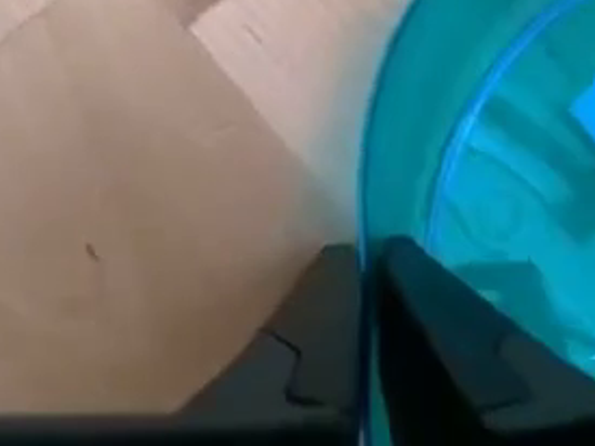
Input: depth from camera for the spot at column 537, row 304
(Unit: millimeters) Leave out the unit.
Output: 107
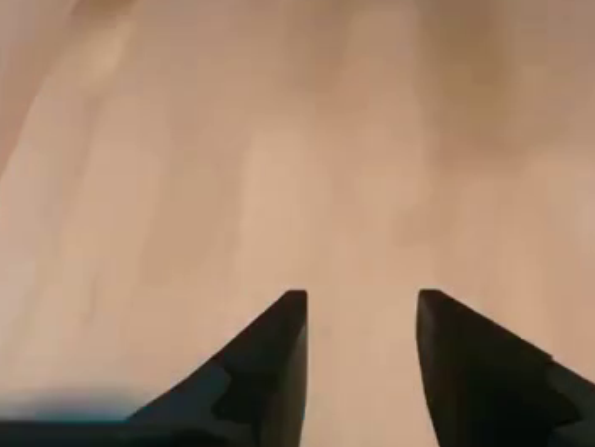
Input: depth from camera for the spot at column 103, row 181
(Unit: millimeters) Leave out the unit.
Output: 301
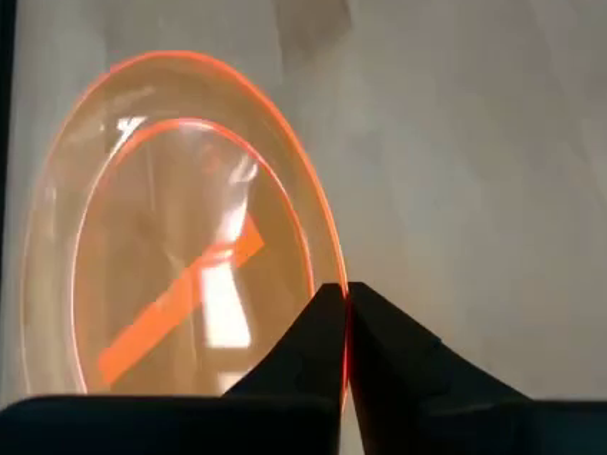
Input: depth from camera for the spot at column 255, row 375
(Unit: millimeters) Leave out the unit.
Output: 64
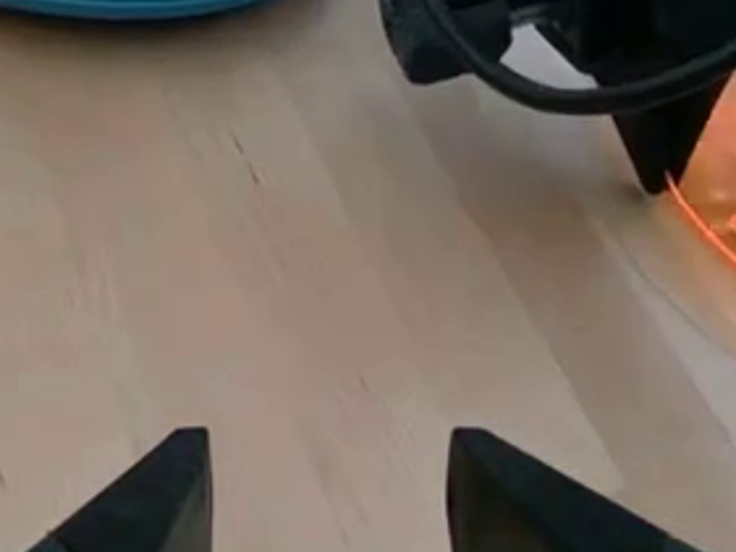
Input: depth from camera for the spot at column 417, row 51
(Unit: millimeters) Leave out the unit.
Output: 287
